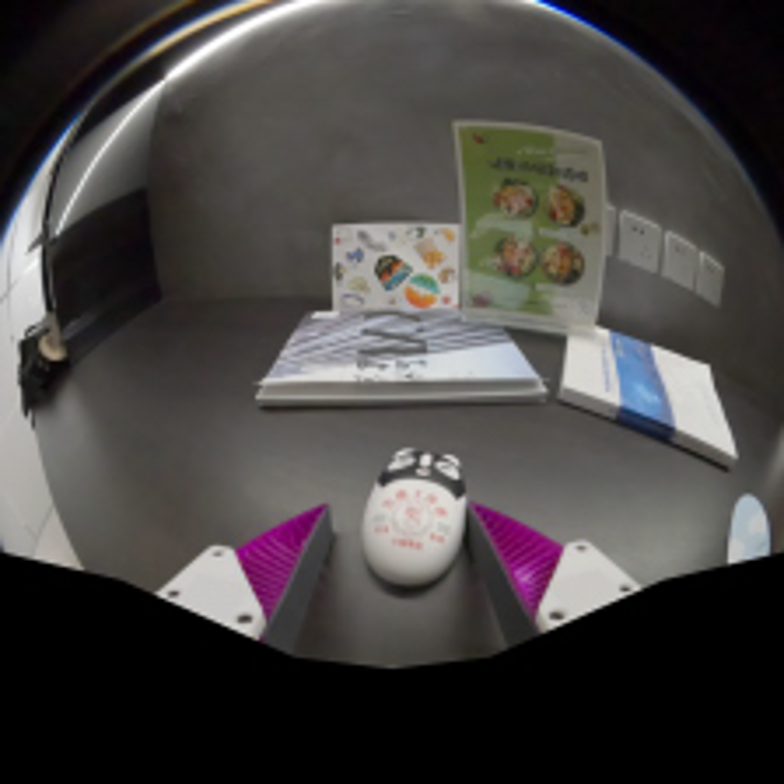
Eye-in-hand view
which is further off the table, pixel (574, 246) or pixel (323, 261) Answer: It's pixel (574, 246).
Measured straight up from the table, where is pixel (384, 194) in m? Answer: It's 0.203 m up.
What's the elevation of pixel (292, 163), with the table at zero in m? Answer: Its height is 0.290 m.
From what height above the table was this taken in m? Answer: The camera is at 0.187 m.
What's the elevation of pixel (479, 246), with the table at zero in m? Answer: It's 0.128 m up.
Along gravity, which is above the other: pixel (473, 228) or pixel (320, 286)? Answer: Pixel (473, 228) is higher.
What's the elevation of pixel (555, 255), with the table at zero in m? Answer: Its height is 0.133 m.
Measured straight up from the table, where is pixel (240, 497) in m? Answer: It's 0.000 m up.
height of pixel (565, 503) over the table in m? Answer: Its height is 0.000 m.
